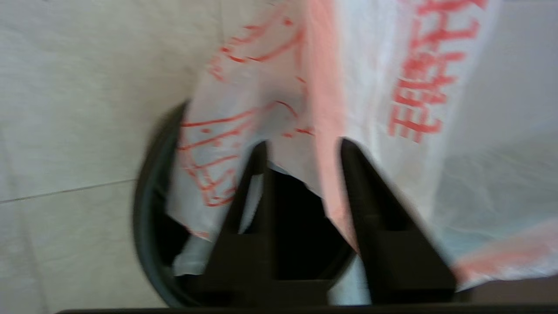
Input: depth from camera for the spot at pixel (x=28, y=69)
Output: It's roughly 14.4 inches from the lens.
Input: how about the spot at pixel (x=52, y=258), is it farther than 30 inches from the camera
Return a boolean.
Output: False
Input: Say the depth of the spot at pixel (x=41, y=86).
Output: 14.7 inches or so.
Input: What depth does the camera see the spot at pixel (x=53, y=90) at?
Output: About 15.0 inches.
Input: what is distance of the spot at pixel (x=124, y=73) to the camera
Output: 16.5 inches or so.
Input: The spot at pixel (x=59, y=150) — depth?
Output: It's roughly 15.6 inches from the lens.
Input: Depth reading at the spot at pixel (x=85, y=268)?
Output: The camera is 17.2 inches from the spot at pixel (x=85, y=268).
